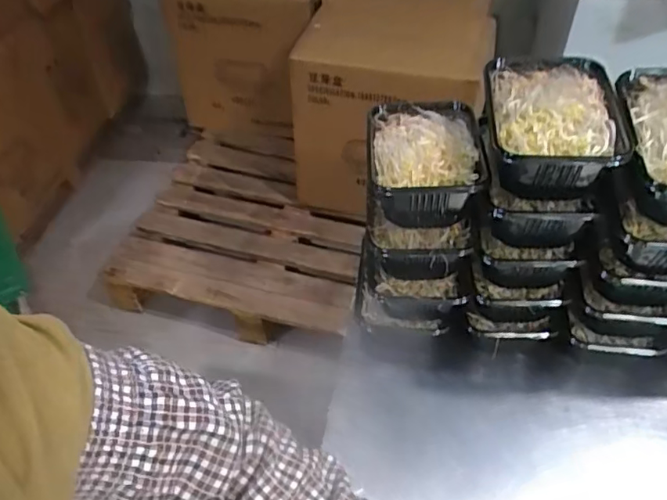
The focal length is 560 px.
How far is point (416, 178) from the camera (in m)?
0.590
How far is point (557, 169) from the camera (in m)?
0.540
